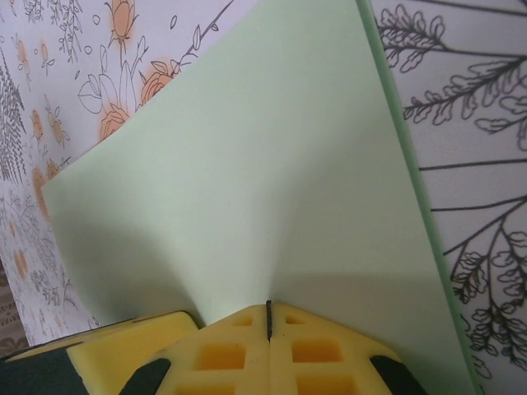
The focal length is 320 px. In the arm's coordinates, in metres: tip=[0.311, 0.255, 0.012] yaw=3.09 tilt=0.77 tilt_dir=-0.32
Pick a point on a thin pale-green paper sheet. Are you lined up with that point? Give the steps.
Thin pale-green paper sheet: pixel (255, 185)
Where the gripper would land if lowered straight down: (273, 317)
Gap right in the picture ≈ -0.005 m
Gap up in the picture ≈ 0.040 m
Picture right, in the arm's axes = (cos(yaw), sin(yaw)) = (cos(3.09), sin(3.09)) = (-0.999, 0.052)
Picture up, in the arm's axes = (-sin(yaw), cos(yaw)) = (-0.052, -0.999)
Move = gap right · picture right + gap up · picture up = -0.005 · (-0.999, 0.052) + 0.040 · (-0.052, -0.999) = (0.003, -0.040) m
Target = tip + move = (0.311, 0.255) + (0.003, -0.040) = (0.314, 0.215) m
Distance to move = √(0.003² + (-0.040)²) = 0.040 m
Lined up (within 0.02 m)? 0.040 ≥ 0.02, so no
